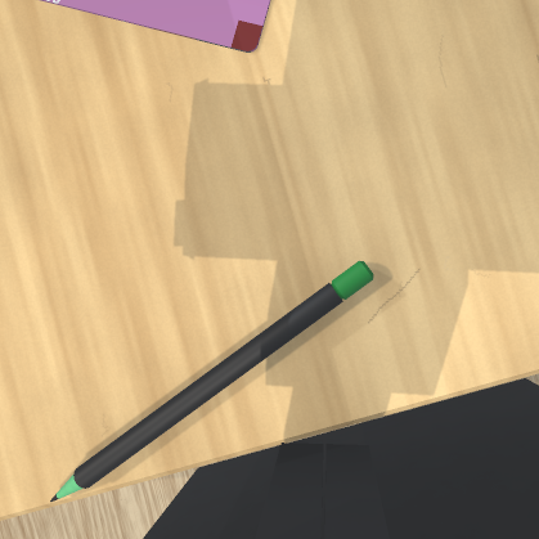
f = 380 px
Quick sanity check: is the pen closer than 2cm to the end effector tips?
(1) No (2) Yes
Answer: (1)
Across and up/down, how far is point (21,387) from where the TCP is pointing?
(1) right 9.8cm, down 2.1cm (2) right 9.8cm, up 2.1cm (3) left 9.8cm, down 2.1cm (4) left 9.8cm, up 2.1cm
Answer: (4)
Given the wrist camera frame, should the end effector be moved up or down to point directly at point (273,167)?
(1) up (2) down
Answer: (1)
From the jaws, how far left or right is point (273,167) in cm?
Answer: Left 1.6cm.
